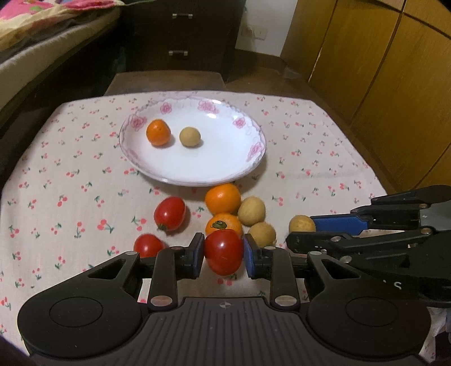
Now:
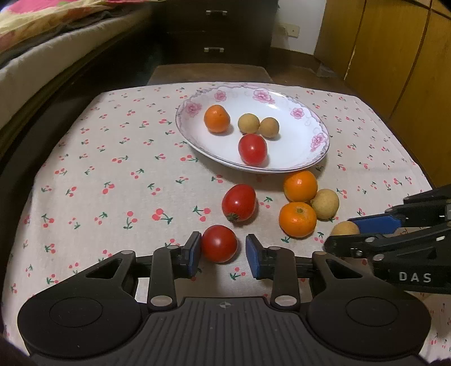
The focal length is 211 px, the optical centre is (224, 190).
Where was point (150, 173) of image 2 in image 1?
[97, 186]
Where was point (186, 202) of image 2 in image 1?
[126, 213]
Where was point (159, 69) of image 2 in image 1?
[118, 78]
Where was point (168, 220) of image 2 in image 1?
[110, 229]
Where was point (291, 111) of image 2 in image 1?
[233, 120]
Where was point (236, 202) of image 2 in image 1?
[165, 213]
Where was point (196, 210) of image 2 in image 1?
[134, 221]
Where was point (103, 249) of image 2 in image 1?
[58, 255]
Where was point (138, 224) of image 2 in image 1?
[86, 234]
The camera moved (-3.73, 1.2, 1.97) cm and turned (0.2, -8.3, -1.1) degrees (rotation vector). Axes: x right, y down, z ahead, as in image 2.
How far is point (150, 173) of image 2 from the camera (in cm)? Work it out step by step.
Match in image 1: (97, 186)
Lens distortion: too large to triangulate
Depth by eye ≈ 21.3 cm
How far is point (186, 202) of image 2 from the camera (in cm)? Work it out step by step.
Match in image 1: (126, 213)
Lens distortion: too large to triangulate
Depth by eye ≈ 19.6 cm
